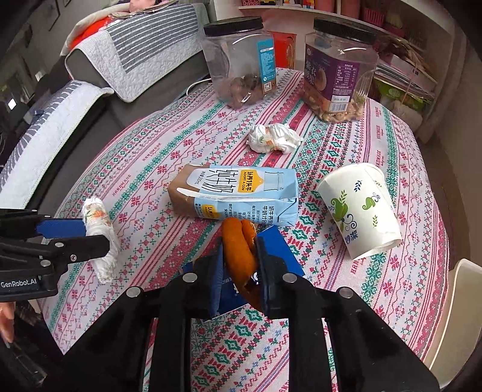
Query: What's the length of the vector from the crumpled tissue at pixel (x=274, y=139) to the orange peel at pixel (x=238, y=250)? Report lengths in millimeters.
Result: 155 mm.
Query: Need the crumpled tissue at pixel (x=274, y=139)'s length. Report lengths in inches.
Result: 2.8 in.
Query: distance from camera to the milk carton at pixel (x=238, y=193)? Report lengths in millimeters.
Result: 169 mm.
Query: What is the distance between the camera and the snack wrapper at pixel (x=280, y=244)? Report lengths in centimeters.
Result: 15.7 cm.
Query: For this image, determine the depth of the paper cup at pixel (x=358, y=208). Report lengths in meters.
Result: 0.134 m.
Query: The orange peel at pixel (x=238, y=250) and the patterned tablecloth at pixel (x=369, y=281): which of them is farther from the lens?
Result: The patterned tablecloth.
